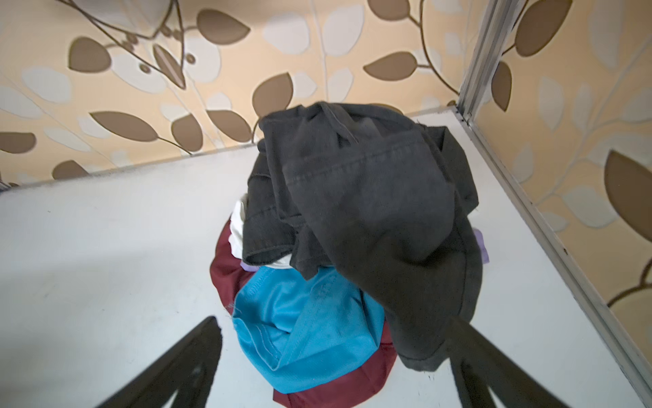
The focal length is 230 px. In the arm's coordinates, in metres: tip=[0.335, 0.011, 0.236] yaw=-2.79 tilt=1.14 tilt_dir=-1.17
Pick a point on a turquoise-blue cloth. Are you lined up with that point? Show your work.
Turquoise-blue cloth: pixel (309, 327)
Where the gripper would land if it went straight down: (352, 367)
Error right in the picture ≈ -0.043 m
Error up in the picture ≈ 0.033 m
Picture right, in the arm's axes = (cos(yaw), sin(yaw)) = (cos(-2.79), sin(-2.79)) = (-0.939, -0.344)
Picture up, in the arm's axes = (-sin(yaw), cos(yaw)) = (0.344, -0.939)
Move = error right × picture right + error up × picture up = -0.043 × (-0.939, -0.344) + 0.033 × (0.344, -0.939) = (0.052, -0.016) m
New position = tip + move = (0.335, 0.011) + (0.052, -0.016) = (0.387, -0.005) m
Length of the move = √(0.052² + (-0.016)²) = 0.054 m
Lined up (within 0.02 m)? 0.054 ≥ 0.02, so no
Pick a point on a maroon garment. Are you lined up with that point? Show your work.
Maroon garment: pixel (349, 390)
Where the gripper would land if it went straight down: (352, 367)
Error right in the picture ≈ -0.006 m
Error up in the picture ≈ -0.016 m
Picture right, in the arm's axes = (cos(yaw), sin(yaw)) = (cos(-2.79), sin(-2.79)) = (-0.939, -0.344)
Picture up, in the arm's axes = (-sin(yaw), cos(yaw)) = (0.344, -0.939)
Move = error right × picture right + error up × picture up = -0.006 × (-0.939, -0.344) + (-0.016) × (0.344, -0.939) = (0.000, 0.017) m
New position = tip + move = (0.335, 0.011) + (0.000, 0.017) = (0.335, 0.028) m
Length of the move = √(0.000² + 0.017²) = 0.017 m
Lined up (within 0.02 m)? 0.017 < 0.02, so yes
